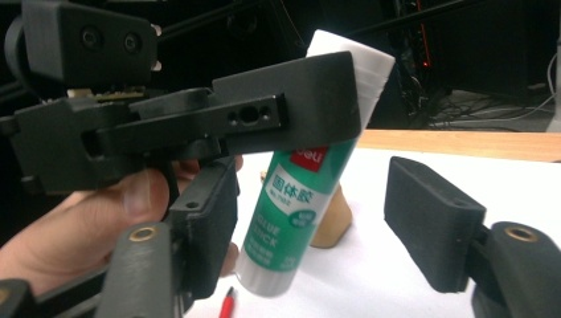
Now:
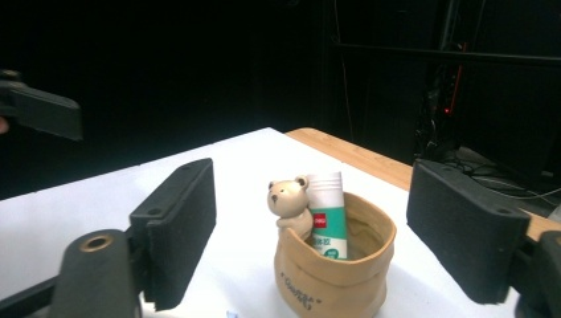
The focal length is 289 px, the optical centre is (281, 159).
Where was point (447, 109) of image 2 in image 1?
[425, 62]
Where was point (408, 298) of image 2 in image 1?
[370, 212]
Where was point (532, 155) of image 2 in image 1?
[514, 75]
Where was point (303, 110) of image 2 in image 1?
hidden
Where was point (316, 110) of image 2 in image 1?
hidden
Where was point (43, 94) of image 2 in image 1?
moved
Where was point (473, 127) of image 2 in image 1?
[454, 70]
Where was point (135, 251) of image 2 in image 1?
on the gripper
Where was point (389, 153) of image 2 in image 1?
[384, 121]
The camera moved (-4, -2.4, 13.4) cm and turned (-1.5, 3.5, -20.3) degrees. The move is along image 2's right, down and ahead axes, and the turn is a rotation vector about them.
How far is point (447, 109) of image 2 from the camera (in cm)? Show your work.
Same point in image 1: (425, 62)
Lens distortion: small
Corrected for the turn = (425, 62) rotated by (1.5, -3.5, 20.3) degrees = (430, 109)
Shift in x = 430 - 447 = -17 px
Pixels from centre = 430 - 281 = 149 px
Depth = (focal length · move right - pixels from centre · move ahead) / shift = (289 · (-4) - 149 · 13.4) / (-17) = (-1156 - 1996.6) / (-17) = -3152.6 / (-17) = 185.4 cm
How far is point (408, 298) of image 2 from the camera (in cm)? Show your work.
Same point in image 1: (370, 212)
Lens distortion: small
Corrected for the turn = (370, 212) rotated by (1.5, -3.5, 20.3) degrees = (329, 228)
Shift in x = 329 - 408 = -79 px
Pixels from centre = 329 - 281 = 48 px
Depth = (focal length · move right - pixels from centre · move ahead) / shift = (289 · (-4) - 48 · 13.4) / (-79) = (-1156 - 643.2) / (-79) = -1799.2 / (-79) = 22.8 cm
